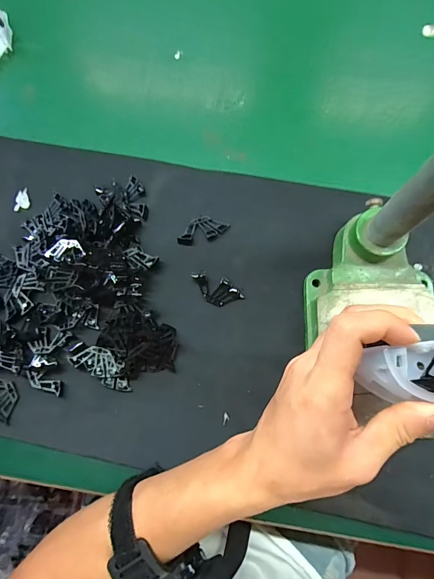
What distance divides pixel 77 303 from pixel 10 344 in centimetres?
7.4

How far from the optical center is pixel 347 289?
30.5cm

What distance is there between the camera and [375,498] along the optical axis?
0.30 metres

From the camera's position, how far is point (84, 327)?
334 millimetres

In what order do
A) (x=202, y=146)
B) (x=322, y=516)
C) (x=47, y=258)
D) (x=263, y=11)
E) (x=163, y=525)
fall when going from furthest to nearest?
(x=263, y=11)
(x=202, y=146)
(x=47, y=258)
(x=322, y=516)
(x=163, y=525)

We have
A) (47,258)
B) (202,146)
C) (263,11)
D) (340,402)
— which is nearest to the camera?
(340,402)

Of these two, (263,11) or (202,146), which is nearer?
(202,146)

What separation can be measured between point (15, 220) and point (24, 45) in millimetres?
261

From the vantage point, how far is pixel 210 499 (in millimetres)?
220

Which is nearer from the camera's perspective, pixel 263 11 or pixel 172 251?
pixel 172 251

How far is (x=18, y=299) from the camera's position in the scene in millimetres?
338

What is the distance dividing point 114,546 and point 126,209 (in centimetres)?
28.2

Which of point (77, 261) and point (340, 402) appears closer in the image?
point (340, 402)

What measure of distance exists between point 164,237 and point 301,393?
0.714 ft

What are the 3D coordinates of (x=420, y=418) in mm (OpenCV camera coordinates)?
(109, 69, 187)

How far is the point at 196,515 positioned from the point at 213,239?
0.23 m

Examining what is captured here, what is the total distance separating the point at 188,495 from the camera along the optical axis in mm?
230

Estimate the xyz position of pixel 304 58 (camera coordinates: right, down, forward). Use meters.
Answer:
(0.195, -0.515, 0.777)

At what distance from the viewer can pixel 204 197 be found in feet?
1.19

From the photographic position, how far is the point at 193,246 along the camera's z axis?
1.148 feet

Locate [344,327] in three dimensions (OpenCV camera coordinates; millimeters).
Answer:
(66, 20, 180)

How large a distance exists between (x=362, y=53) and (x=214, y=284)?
29.44 inches

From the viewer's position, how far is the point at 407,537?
0.948ft
